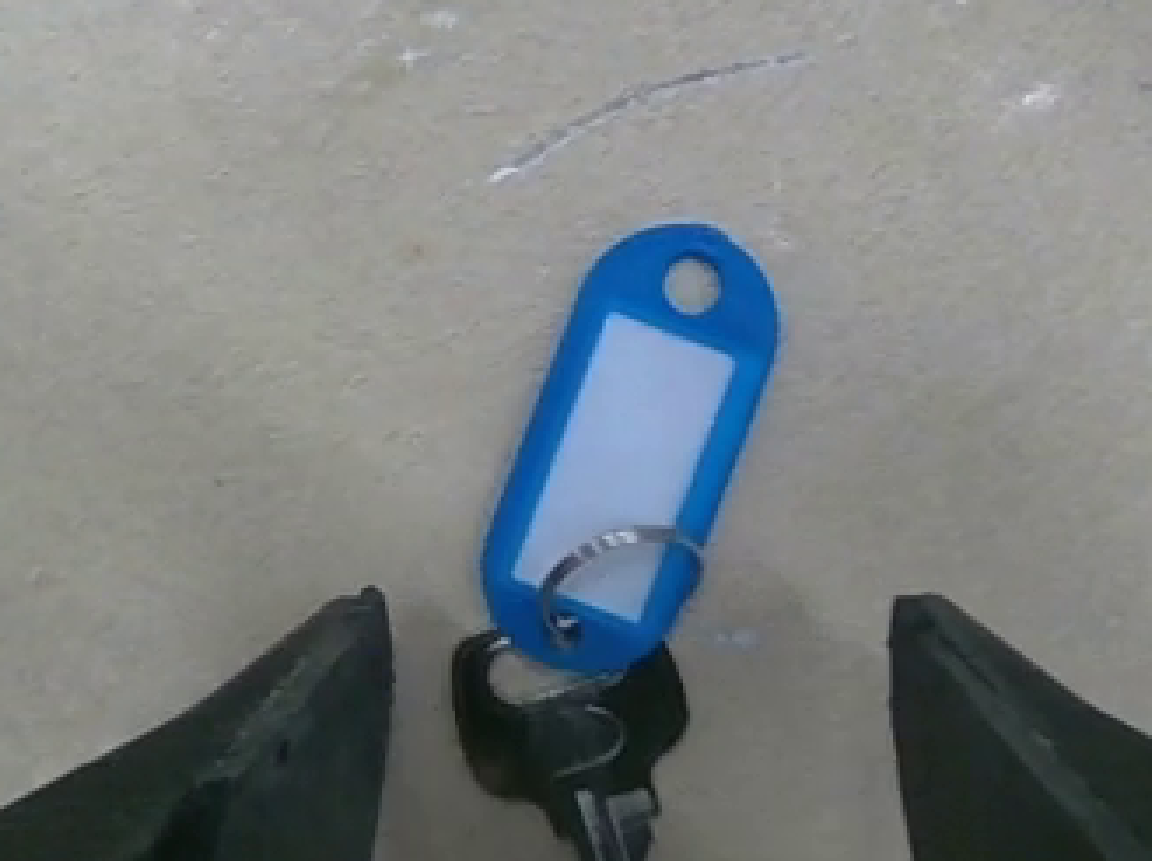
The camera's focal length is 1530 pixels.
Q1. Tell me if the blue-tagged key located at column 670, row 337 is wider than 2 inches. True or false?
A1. false

